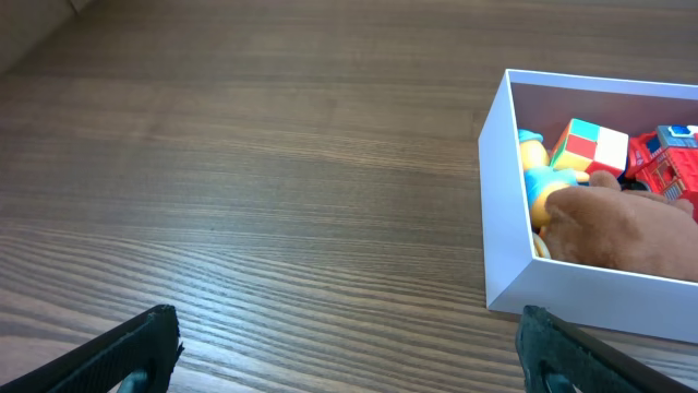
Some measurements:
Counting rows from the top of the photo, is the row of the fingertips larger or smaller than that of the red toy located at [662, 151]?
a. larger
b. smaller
a
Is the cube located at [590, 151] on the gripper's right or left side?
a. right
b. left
a
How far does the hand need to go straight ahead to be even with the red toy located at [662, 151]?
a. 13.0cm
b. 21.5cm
b
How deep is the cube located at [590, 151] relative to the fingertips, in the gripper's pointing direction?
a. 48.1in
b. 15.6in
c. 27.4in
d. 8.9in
d
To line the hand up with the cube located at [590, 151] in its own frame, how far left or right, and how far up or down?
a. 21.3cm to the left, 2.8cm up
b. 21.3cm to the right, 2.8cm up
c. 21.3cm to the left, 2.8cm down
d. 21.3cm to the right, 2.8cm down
d
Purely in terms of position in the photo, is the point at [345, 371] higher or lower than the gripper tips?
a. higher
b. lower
b
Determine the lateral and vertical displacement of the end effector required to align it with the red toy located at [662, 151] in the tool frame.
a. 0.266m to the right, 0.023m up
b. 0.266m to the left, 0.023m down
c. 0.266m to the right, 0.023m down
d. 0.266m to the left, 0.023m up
c
